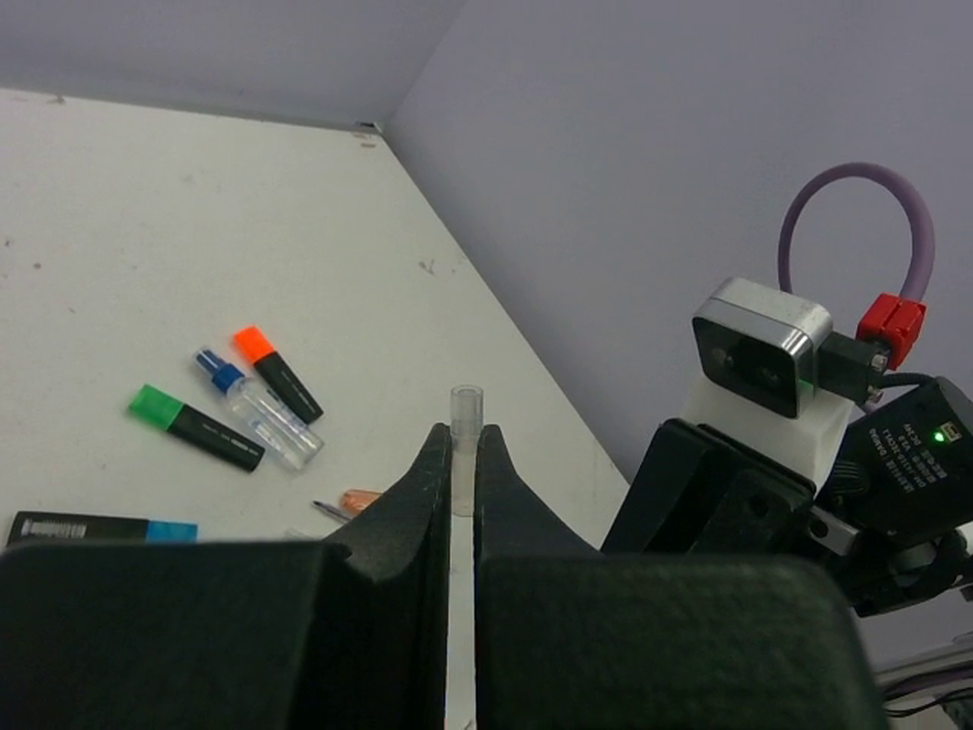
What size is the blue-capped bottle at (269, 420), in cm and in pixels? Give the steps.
Real size: about 12.8 cm
Opposite edges: (197, 352), (309, 458)
Apparent size = sqrt((309 - 197)^2 + (458 - 352)^2) = 154 px
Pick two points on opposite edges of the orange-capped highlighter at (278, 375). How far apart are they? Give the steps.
Real size: about 10.4 cm
Opposite edges: (241, 331), (314, 418)
Apparent size = sqrt((314 - 241)^2 + (418 - 331)^2) = 114 px
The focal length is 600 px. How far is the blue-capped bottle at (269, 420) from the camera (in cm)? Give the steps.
Distance from the camera = focal length * real size / apparent size = 600 * 12.8 / 154 = 49.9 cm
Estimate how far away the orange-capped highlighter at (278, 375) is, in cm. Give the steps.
Distance from the camera = focal length * real size / apparent size = 600 * 10.4 / 114 = 54.7 cm
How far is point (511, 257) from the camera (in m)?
0.892
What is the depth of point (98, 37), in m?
0.588
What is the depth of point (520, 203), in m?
0.867
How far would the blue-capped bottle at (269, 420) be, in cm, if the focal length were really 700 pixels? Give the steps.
Distance from the camera = focal length * real size / apparent size = 700 * 12.8 / 154 = 58.2 cm
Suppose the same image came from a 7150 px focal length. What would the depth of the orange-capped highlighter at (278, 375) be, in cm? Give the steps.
Distance from the camera = focal length * real size / apparent size = 7150 * 10.4 / 114 = 652.3 cm
